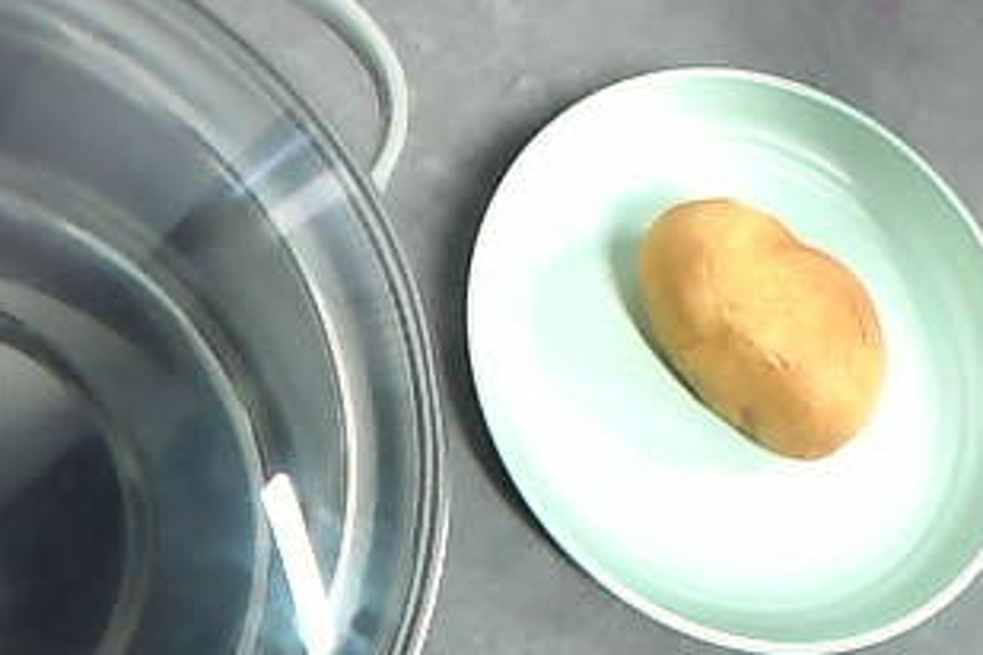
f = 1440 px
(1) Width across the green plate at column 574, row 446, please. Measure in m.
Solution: 0.202 m
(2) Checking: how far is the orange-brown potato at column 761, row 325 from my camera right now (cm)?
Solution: 44.9 cm
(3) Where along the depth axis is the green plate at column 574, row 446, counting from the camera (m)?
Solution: 0.467 m
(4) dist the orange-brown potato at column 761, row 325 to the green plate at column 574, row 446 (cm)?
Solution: 7.3 cm
